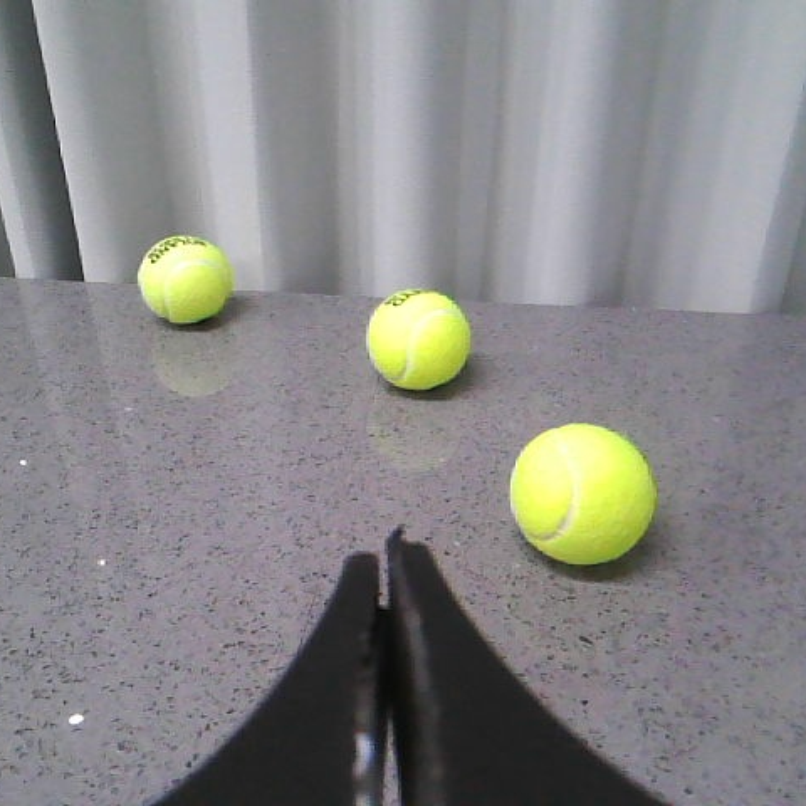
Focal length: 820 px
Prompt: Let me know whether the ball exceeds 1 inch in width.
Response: Yes

